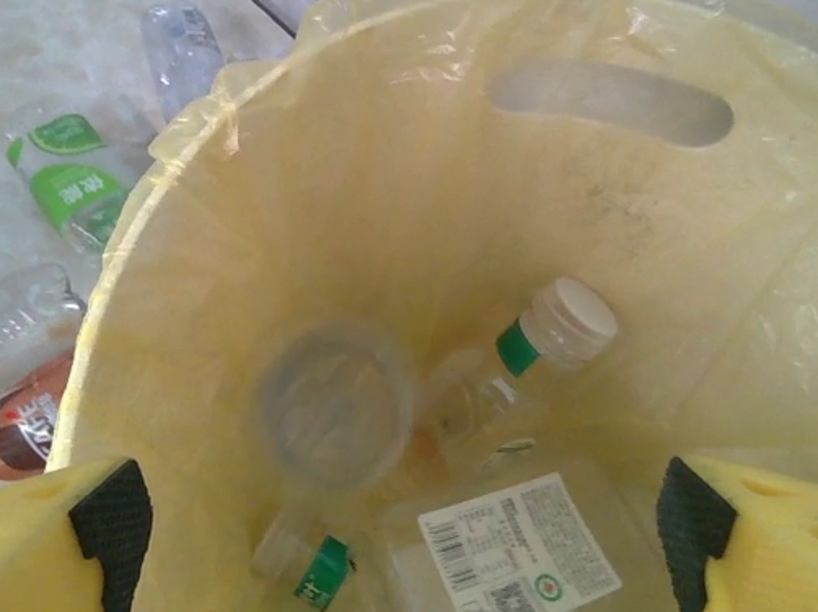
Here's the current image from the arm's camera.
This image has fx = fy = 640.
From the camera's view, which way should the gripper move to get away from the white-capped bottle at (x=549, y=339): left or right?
left
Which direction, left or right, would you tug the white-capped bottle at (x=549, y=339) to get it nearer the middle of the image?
left
